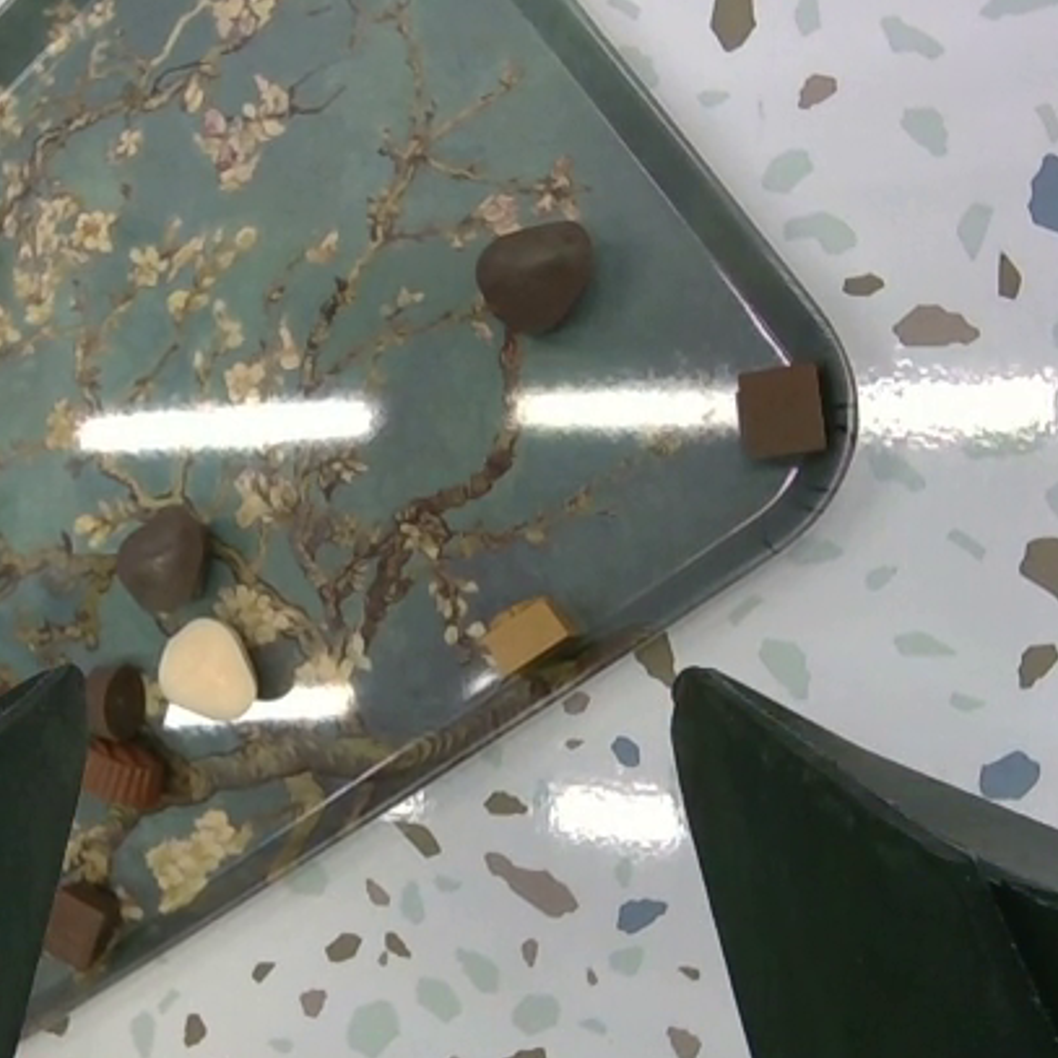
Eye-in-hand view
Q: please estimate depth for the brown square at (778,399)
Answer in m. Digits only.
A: 0.273
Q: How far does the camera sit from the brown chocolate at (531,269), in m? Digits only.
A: 0.286
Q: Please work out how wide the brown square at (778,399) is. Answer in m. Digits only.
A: 0.022
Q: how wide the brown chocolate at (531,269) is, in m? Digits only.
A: 0.032
